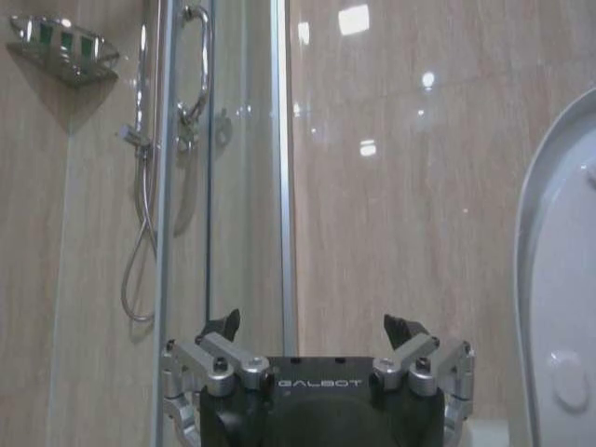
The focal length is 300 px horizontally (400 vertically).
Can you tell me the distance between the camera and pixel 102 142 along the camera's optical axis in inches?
41.05

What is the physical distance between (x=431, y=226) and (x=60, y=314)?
1.176m

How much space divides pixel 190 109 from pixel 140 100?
2.176ft

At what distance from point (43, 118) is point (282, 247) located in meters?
0.887

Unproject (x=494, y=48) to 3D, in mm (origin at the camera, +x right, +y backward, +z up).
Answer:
(507, -776, 361)

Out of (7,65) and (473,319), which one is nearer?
(473,319)

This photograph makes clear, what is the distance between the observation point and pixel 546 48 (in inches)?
29.30

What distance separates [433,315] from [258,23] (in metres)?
0.813

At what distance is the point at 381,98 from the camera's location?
840 mm

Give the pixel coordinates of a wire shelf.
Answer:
[60, 47]

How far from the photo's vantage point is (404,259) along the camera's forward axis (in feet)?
2.508

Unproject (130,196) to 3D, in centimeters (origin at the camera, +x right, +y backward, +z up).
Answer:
(-55.6, -97.9, 8.9)

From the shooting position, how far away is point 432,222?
2.502ft

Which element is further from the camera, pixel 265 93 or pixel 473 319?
pixel 265 93

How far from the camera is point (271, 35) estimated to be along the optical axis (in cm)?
92.0

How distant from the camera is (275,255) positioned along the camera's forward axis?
815mm

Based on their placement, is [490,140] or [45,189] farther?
[45,189]

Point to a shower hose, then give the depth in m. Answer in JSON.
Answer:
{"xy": [140, 232], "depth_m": 0.935}

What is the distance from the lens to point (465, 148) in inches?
30.19
